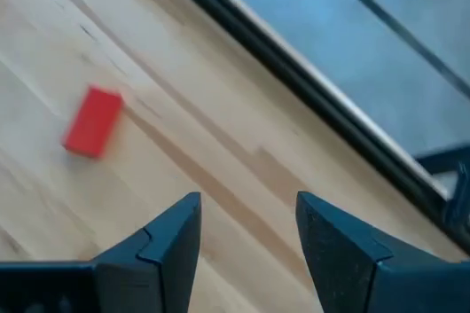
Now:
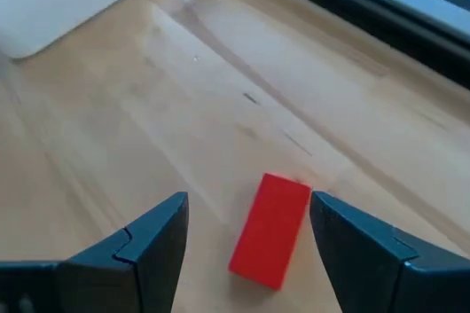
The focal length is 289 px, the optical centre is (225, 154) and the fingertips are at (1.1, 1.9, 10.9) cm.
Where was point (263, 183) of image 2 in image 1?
[90, 94]
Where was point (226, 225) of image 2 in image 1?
[58, 116]
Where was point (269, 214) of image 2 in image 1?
[91, 113]
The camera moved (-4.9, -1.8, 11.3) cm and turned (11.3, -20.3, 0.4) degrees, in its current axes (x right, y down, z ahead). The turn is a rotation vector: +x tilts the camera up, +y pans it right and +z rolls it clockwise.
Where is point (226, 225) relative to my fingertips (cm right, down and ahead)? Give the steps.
Same point in image 1: (58, 116)
Lens distortion: small
With the camera's turn undone = (58, 116) rotated by (-11.3, 20.3, -0.4) degrees = (176, 176)
Parallax in x = 176 - 226 = -50 px
Pixels from centre = 176 - 225 = -49 px
Depth = (focal length × move right - pixels from centre × move ahead) / parallax = (289 × (-4.9) - (-49) × 11.3) / (-50) = (-1416.1 - (-553.7)) / (-50) = -862.4 / (-50) = 17.2 cm
Right of the camera = (x - centre x) × depth / focal length = (226 - 225) × 17.2 / 289 = 0.1 cm
Down from the camera = (y - centre y) × depth / focal length = (225 - 154) × 17.2 / 289 = 4.2 cm
Offset = (right, down, depth) - fingertips = (0.1, 4.2, 17.2) - (1.1, 1.9, 10.9) = (-1.0, 2.3, 6.3) cm
Between the fingers? no
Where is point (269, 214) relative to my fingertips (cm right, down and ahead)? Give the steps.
Same point in image 1: (91, 113)
Lens distortion: small
With the camera's turn undone = (91, 113) rotated by (-11.3, 20.3, -0.4) degrees = (203, 172)
Parallax in x = 203 - 269 = -66 px
Pixels from centre = 203 - 225 = -22 px
Depth = (focal length × move right - pixels from centre × move ahead) / parallax = (289 × (-4.9) - (-22) × 11.3) / (-66) = (-1416.1 - (-248.6)) / (-66) = -1167.5 / (-66) = 17.7 cm
Right of the camera = (x - centre x) × depth / focal length = (269 - 225) × 17.7 / 289 = 2.7 cm
Down from the camera = (y - centre y) × depth / focal length = (214 - 154) × 17.7 / 289 = 3.7 cm
Offset = (right, down, depth) - fingertips = (2.7, 3.7, 17.7) - (1.1, 1.9, 10.9) = (1.6, 1.8, 6.8) cm
Between the fingers? no
